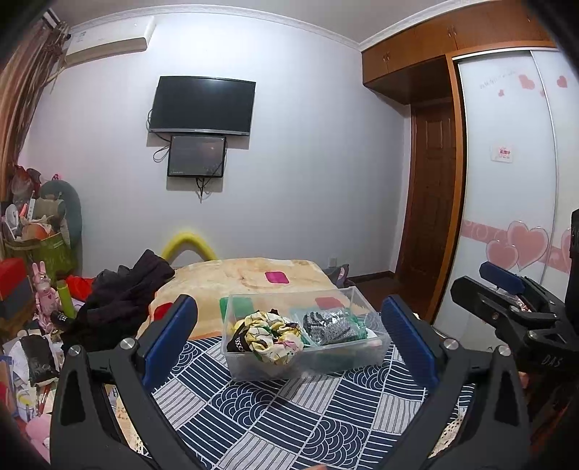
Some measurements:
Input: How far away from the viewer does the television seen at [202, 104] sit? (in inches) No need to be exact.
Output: ~50 in
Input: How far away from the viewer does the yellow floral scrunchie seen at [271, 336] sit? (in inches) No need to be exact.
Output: ~11 in
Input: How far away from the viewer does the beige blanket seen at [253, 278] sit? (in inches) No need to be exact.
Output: ~34 in
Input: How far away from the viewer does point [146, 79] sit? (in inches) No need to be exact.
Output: ~43 in
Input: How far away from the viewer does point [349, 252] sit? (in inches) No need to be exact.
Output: ~84 in
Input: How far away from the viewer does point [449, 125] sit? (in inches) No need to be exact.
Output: ~60 in
